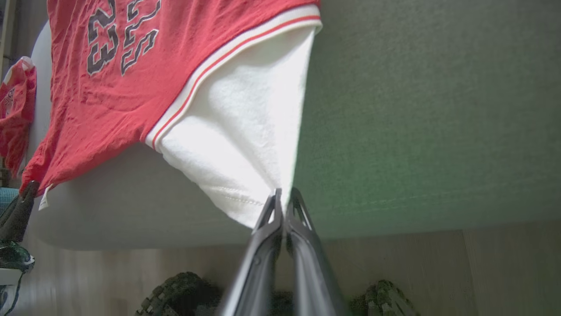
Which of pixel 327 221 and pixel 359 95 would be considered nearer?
pixel 359 95

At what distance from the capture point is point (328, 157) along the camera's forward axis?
0.505 feet

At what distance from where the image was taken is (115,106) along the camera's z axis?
218 millimetres

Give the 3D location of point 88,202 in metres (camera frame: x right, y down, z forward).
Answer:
(-0.261, 0.060, 0.289)

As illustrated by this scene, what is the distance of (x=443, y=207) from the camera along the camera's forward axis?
13.1 centimetres

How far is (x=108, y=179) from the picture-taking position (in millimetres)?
261

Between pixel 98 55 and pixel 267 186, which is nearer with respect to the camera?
pixel 267 186

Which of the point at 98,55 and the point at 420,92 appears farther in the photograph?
the point at 98,55

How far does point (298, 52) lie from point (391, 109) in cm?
6.7

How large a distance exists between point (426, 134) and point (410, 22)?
0.070m

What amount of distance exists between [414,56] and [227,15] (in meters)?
0.132

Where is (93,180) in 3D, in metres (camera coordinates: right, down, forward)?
(-0.242, 0.029, 0.275)

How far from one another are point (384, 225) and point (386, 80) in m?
0.098

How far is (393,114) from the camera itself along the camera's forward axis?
0.443ft

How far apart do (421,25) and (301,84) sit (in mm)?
84

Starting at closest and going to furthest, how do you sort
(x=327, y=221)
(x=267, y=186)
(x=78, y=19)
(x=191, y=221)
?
(x=267, y=186)
(x=327, y=221)
(x=191, y=221)
(x=78, y=19)

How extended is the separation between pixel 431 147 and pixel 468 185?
2.9cm

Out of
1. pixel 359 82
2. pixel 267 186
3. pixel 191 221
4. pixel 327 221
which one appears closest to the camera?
pixel 267 186

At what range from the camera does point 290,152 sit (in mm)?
114

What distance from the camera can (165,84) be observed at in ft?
0.605

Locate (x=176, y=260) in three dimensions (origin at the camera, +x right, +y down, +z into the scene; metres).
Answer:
(-0.331, 0.329, 0.691)

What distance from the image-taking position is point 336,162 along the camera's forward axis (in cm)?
15.3

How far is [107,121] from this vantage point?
8.68 inches
